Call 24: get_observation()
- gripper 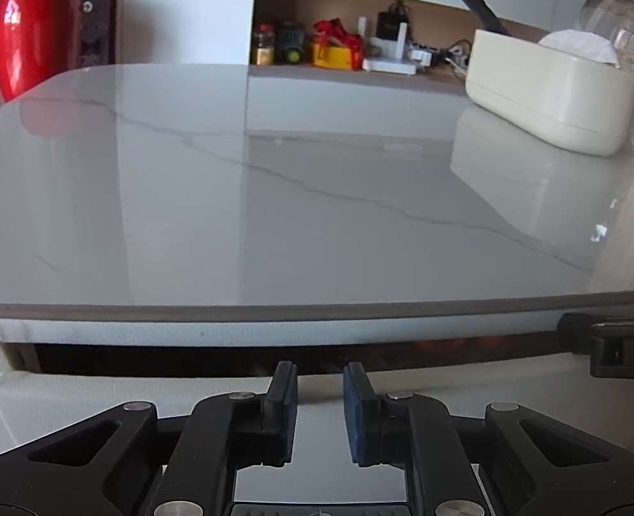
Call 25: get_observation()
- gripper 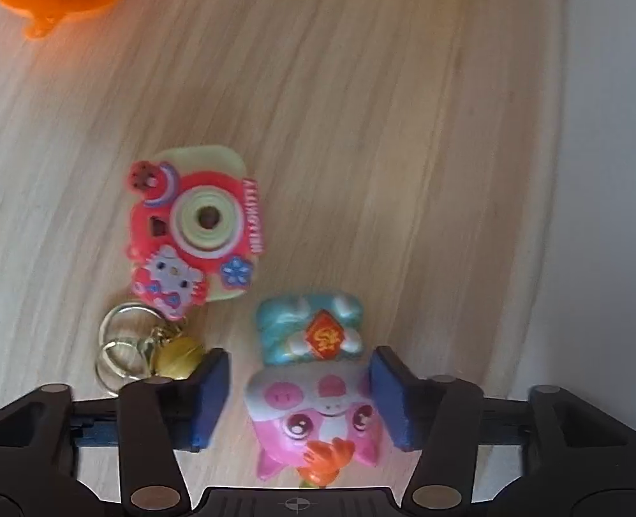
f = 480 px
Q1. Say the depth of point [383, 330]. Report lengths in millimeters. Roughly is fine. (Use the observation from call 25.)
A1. 183

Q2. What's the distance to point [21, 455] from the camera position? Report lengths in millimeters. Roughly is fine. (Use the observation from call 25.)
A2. 62

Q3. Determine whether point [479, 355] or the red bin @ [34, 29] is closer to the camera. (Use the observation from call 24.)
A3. point [479, 355]

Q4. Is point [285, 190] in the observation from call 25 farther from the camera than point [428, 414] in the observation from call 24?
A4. Yes

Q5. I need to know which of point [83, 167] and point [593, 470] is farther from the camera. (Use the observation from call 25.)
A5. point [83, 167]

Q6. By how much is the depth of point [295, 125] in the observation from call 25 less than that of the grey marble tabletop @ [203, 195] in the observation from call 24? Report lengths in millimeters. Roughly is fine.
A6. 71

